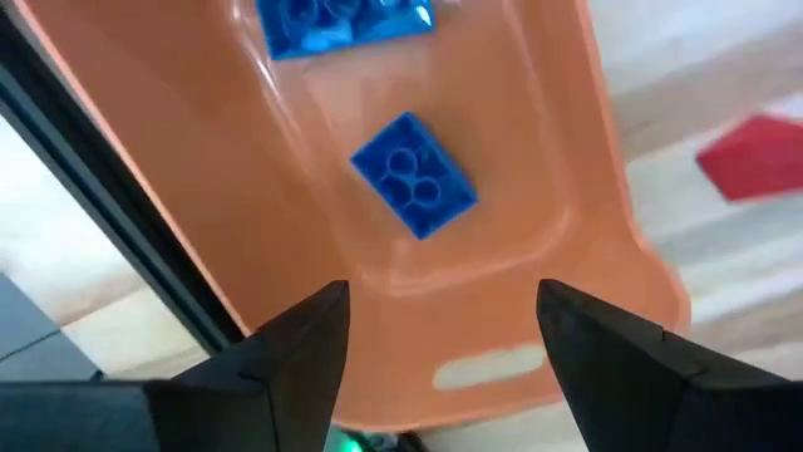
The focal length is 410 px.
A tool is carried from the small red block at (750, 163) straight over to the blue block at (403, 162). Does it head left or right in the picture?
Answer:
Left
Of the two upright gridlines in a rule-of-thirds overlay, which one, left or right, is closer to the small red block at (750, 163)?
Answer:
Right
